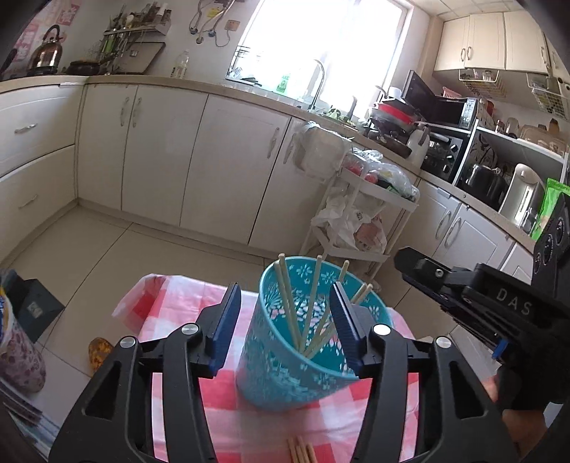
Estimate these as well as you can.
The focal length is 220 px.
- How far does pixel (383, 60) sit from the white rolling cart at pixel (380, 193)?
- 134.2 cm
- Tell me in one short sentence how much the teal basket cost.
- I can't tell its price from the photo.
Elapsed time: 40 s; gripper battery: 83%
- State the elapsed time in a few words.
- 40 s
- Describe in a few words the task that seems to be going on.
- Putting sticks into a basket
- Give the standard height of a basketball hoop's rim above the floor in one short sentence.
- A standard basketball rim is 10 feet, or about 3.05 metres, above the floor.
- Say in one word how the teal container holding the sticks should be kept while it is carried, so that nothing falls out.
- Upright
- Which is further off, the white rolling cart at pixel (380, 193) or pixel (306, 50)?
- pixel (306, 50)
